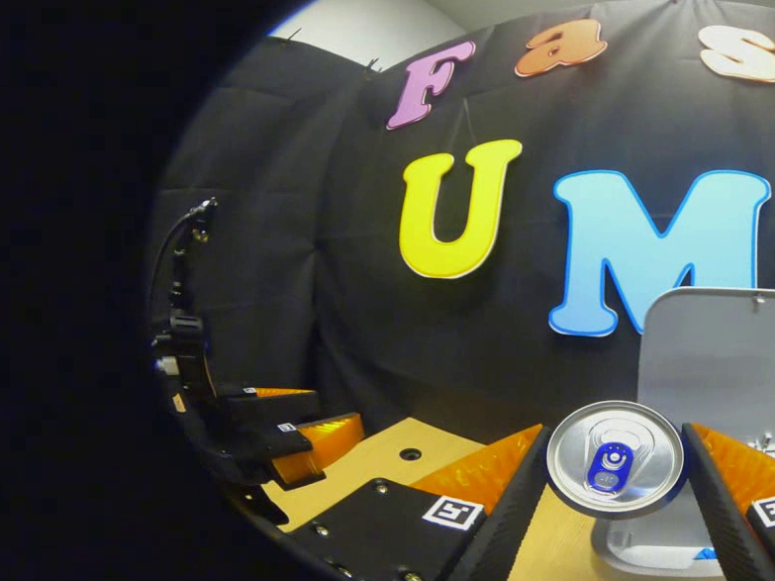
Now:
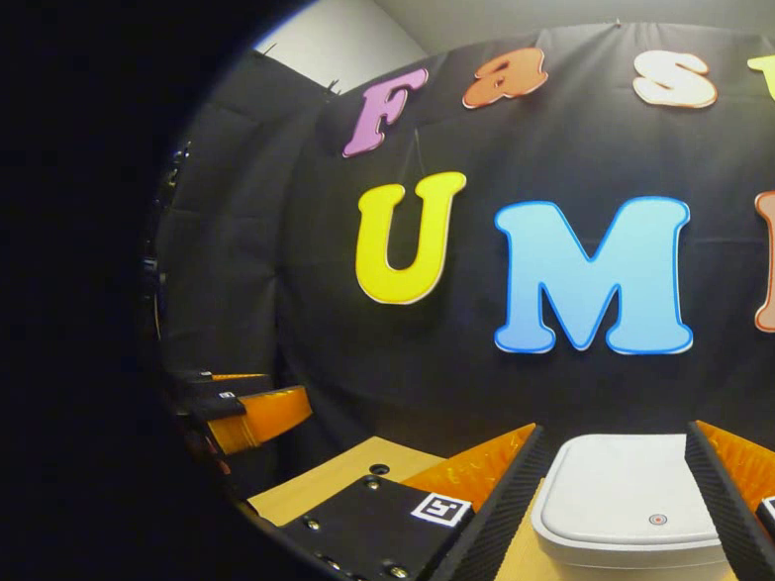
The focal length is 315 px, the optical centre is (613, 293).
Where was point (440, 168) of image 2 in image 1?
[493, 136]
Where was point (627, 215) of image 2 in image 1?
[702, 188]
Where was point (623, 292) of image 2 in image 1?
[696, 272]
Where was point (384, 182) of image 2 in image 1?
[431, 152]
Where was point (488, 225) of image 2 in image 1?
[546, 195]
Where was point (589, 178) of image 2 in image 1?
[657, 150]
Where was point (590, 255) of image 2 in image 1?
[661, 231]
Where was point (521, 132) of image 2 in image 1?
[582, 99]
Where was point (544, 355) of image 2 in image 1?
[604, 339]
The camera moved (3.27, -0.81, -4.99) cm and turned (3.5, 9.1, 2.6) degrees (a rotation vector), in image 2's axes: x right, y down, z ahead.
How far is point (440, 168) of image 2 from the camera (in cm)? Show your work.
In image 1: (493, 136)
Lens distortion: too large to triangulate
Depth ≈ 54.0 cm
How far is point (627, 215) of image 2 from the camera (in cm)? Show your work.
In image 1: (702, 188)
Lens distortion: too large to triangulate
Depth ≈ 51.6 cm
